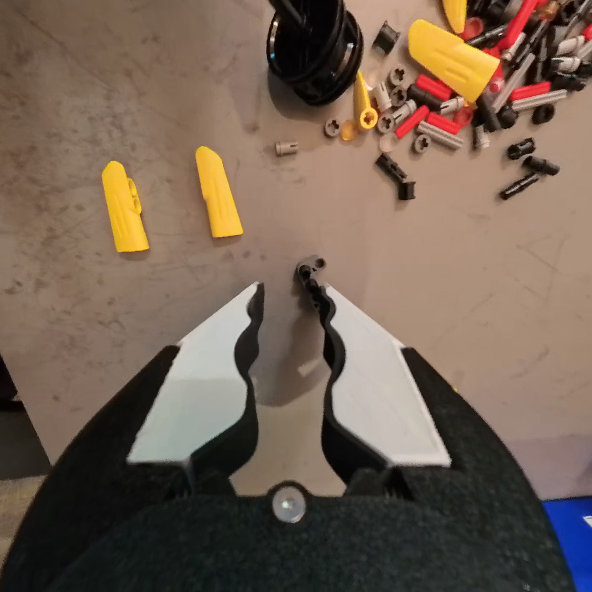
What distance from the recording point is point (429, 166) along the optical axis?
0.487 ft

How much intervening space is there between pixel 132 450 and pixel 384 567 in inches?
2.10

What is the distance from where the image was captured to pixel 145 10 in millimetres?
125

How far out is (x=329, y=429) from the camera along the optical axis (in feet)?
0.234

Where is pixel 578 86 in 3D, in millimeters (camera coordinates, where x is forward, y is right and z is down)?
(137, 125, -91)

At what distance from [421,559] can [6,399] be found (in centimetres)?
39.2

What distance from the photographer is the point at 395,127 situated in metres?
0.142

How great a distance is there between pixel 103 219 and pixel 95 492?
13.1 cm

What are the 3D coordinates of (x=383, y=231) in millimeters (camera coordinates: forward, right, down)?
(157, 46, -32)

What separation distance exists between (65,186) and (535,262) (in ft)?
0.801

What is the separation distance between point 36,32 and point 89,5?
2.4cm

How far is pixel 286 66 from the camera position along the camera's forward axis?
116 mm

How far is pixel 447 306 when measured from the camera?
172mm

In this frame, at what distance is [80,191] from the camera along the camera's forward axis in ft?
0.470

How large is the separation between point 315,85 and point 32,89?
0.118 m

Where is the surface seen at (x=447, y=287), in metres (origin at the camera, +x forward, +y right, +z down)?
(0.169, 0.086, -0.004)

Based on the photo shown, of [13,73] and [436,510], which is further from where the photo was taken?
[13,73]

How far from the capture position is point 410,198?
147 mm

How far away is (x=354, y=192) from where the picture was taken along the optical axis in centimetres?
15.0

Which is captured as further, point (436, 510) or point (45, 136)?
point (45, 136)
